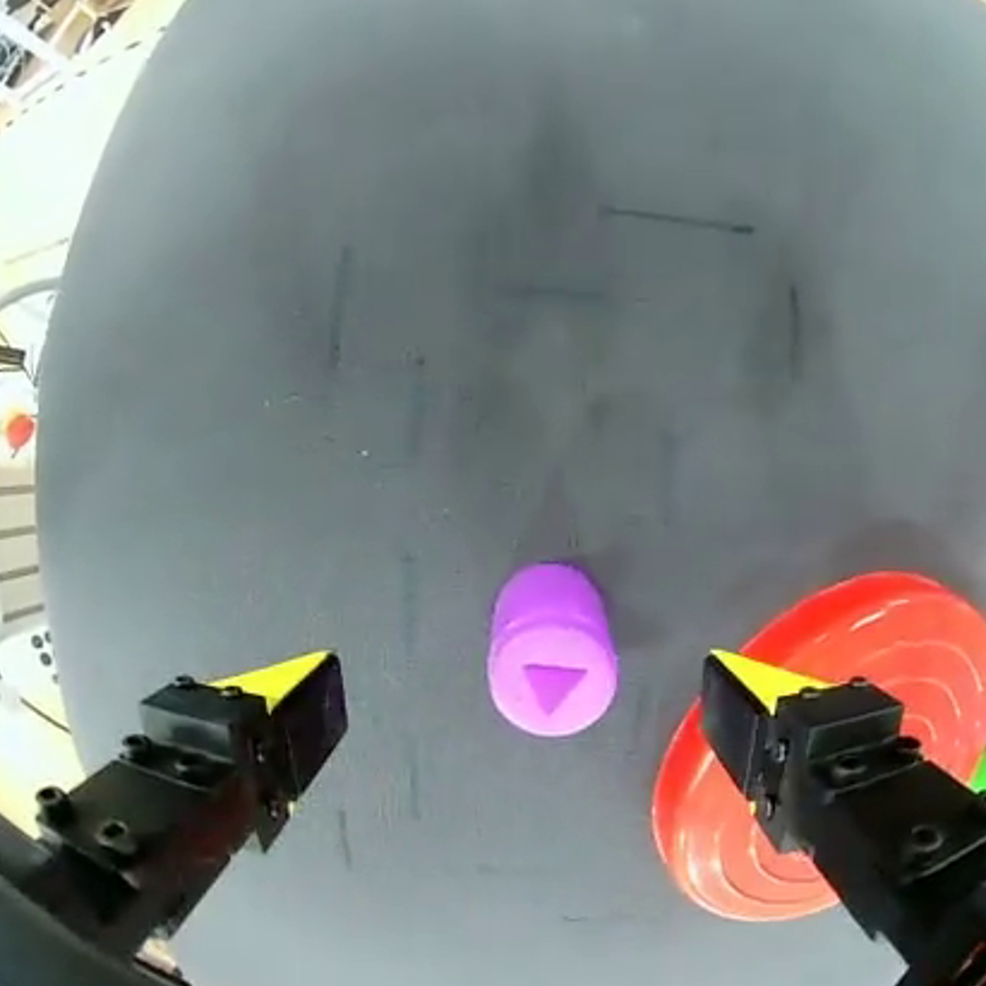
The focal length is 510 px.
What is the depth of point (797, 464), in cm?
15.6
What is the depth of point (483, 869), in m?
0.171
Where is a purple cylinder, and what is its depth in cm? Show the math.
Position in the image: (552, 648)
Edges: (490, 650), (612, 650)
Size in the image = 612 − 490 = 122 px
True size ≈ 2.7 cm
Distance = focal length × true size / size in the image = 510 × 2.7 / 122 = 11.3 cm
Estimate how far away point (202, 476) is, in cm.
16.3
